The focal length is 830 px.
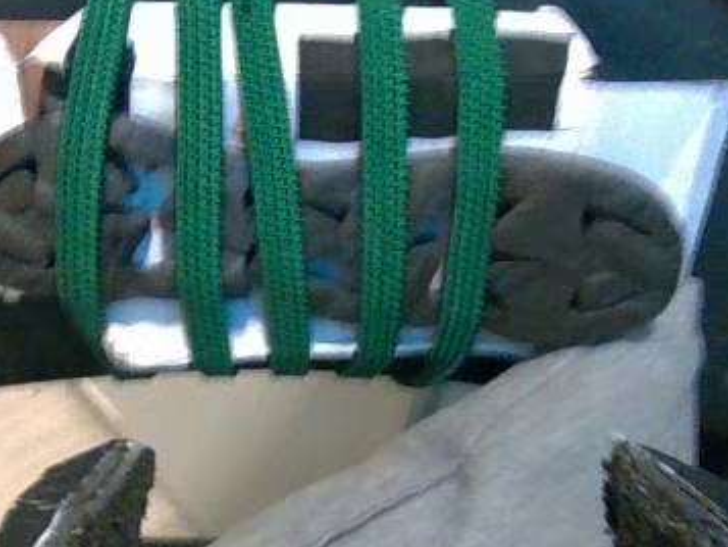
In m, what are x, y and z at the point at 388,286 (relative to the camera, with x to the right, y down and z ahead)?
(0.008, 0.005, 0.295)

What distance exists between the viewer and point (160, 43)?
0.275 meters

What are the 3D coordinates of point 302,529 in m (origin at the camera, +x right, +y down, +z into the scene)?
(-0.020, 0.083, 0.263)

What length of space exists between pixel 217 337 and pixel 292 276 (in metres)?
0.038

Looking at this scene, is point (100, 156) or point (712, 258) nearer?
point (100, 156)

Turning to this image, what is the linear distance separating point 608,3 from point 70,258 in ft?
0.684

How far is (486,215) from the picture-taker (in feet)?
0.947

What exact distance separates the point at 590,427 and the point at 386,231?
0.096 meters

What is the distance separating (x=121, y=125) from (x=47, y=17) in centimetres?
5.1

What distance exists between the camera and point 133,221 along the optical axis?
27.8 centimetres

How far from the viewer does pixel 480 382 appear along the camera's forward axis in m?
0.347

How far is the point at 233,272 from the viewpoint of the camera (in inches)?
11.36

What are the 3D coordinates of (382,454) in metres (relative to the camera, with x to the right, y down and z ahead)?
(0.006, 0.064, 0.293)

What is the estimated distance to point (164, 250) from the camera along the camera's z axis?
286 mm

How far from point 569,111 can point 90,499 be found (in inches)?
9.51

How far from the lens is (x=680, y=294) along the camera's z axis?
0.322 metres

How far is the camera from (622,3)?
0.313 m

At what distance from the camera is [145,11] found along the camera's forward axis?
0.276 m

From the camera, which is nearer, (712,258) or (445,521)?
(445,521)

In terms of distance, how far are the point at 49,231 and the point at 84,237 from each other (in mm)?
15
